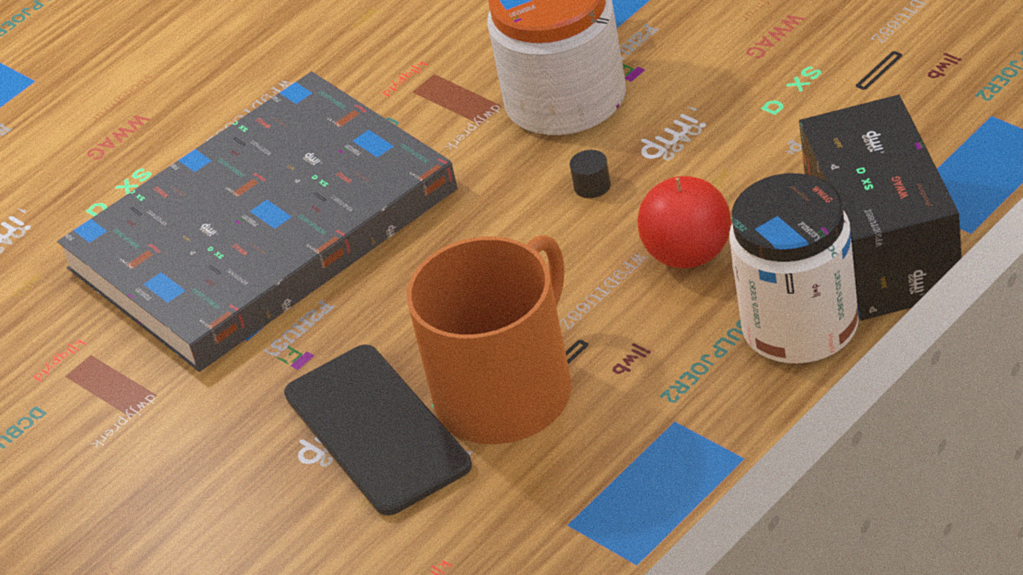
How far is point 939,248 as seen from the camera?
5.750 feet

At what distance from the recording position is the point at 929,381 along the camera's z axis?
3.868 feet

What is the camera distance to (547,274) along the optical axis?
67.64 inches

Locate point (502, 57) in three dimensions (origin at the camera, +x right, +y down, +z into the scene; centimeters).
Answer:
(-0.6, -16.1, 192.7)

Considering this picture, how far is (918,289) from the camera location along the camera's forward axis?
1773 mm

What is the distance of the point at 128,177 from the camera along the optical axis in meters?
2.00

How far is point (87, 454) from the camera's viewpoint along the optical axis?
5.918 feet

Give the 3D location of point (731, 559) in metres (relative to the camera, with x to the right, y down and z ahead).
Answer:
(0.089, 0.110, 1.108)

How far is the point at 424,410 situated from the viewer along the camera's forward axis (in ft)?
5.82

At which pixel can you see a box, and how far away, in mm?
(885, 201), 1752 mm

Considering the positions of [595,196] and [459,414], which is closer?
[459,414]

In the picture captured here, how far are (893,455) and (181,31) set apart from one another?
1.06 meters

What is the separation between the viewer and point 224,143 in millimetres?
1971

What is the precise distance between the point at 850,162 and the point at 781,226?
4.17 inches

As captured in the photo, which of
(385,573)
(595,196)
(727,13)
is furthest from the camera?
(727,13)

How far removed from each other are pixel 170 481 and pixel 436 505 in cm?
18.1

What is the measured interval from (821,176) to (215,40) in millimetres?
544

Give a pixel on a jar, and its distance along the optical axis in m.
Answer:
(794, 268), 1.701 m

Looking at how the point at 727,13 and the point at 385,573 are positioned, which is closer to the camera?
the point at 385,573
